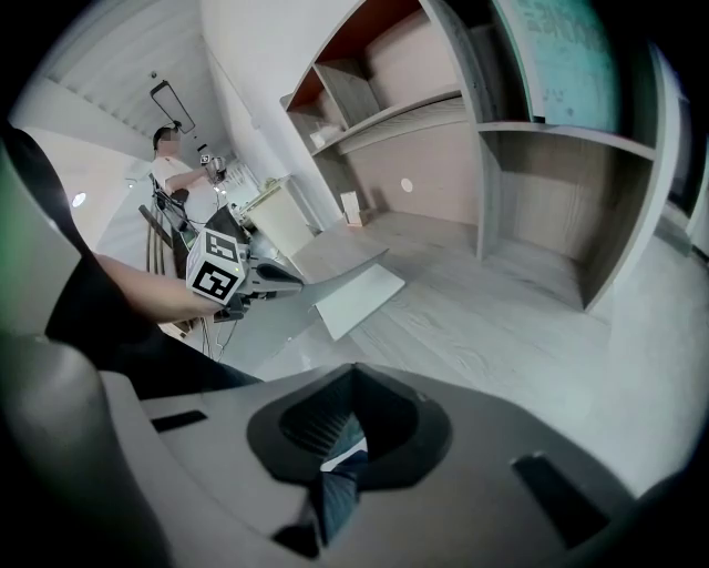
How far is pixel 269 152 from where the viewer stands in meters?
1.31

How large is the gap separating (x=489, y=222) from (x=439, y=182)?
21.3 cm

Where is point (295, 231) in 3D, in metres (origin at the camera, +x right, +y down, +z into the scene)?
(-0.450, -0.385, 1.180)

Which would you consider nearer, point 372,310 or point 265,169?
point 372,310

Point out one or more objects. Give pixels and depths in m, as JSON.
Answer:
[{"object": "pale floor", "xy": [487, 355], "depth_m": 0.215}]

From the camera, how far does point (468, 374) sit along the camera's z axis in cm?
21.3

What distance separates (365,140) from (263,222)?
91.3 cm

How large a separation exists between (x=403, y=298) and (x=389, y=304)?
3.4 cm

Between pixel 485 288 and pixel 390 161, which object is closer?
pixel 485 288

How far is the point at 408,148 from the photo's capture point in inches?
15.65

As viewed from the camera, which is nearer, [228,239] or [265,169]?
[228,239]

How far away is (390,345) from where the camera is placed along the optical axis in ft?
1.00

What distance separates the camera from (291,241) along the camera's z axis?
3.936 ft

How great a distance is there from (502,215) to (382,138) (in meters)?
0.41

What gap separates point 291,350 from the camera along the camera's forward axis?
103.2 centimetres

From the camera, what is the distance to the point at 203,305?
0.21 metres

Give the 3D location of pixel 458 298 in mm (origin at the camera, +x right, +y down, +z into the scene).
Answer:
(205, 32, 303)

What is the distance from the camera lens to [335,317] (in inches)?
15.70
